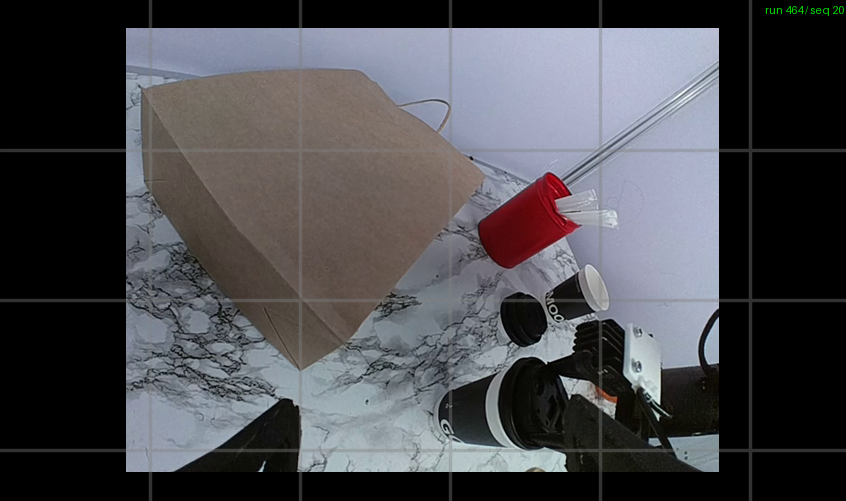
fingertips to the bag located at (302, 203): Left: 93 mm / up: 33 mm / forward: 148 mm
